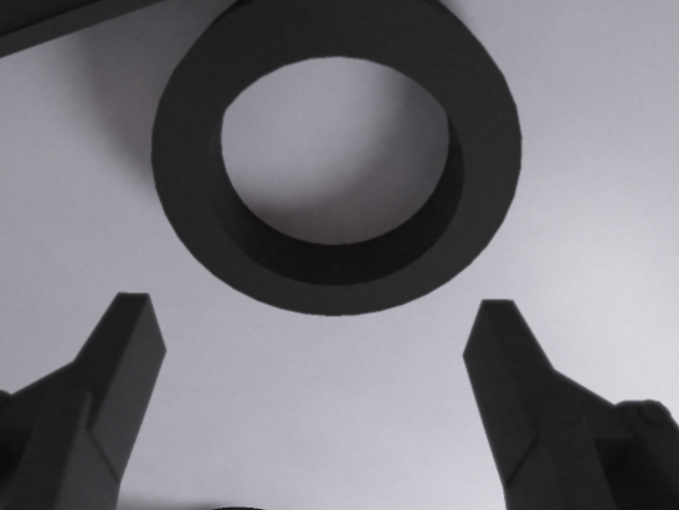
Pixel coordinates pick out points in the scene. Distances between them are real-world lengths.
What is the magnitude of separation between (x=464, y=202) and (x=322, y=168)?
0.050 metres

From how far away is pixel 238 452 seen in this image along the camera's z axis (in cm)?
28.3

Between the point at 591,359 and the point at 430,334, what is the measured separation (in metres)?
0.081

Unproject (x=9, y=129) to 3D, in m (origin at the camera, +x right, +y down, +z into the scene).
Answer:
(-0.110, -0.042, 0.147)

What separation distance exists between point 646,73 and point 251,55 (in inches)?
4.53

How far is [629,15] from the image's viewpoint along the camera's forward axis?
0.130 metres

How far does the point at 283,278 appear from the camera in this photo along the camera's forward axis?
15.7 cm

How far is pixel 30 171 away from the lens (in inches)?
6.19

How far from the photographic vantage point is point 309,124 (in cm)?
14.8

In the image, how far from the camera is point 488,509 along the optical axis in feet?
1.095

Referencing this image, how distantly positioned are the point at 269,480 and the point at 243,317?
0.543ft

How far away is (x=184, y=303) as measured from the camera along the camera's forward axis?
199mm

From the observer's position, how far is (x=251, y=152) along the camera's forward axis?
153mm

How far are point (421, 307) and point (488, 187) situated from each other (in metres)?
0.078

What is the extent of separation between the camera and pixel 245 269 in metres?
0.155

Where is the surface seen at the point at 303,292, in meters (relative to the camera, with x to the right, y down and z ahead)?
(-0.013, 0.013, 0.162)

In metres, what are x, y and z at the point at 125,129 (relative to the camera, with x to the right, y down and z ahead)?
(-0.071, -0.041, 0.148)

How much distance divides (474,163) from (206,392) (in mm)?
187
